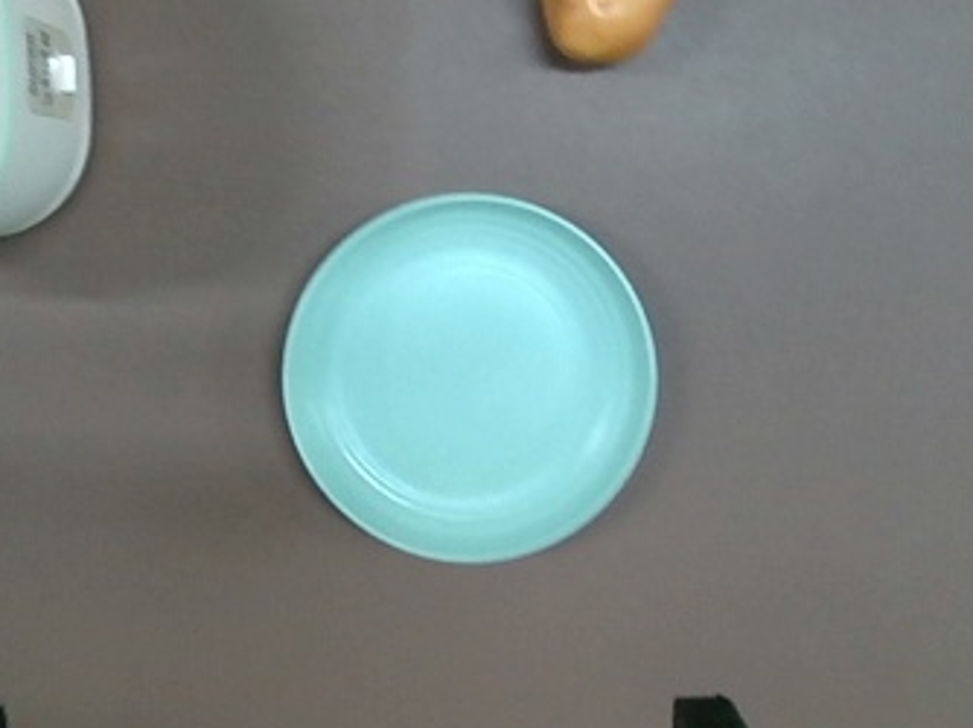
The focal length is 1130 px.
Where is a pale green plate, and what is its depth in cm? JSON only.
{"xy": [464, 359], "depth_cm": 61.1}
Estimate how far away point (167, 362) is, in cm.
62.2
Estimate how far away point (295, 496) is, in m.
0.627
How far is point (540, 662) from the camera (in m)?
0.634
